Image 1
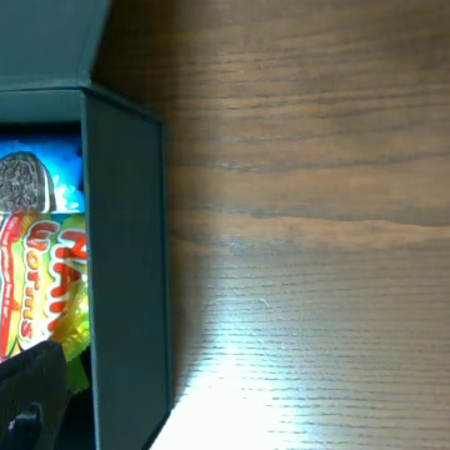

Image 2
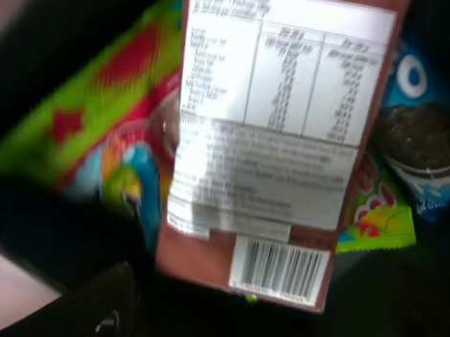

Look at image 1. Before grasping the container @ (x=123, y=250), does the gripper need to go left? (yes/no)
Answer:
yes
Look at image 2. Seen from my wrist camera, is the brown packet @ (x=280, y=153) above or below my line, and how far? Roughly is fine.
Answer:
Target offset 31 millimetres up.
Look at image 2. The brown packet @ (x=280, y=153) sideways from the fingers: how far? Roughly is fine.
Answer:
8 millimetres to the right, approximately.
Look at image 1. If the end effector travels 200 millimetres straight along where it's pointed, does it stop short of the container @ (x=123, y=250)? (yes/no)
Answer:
no
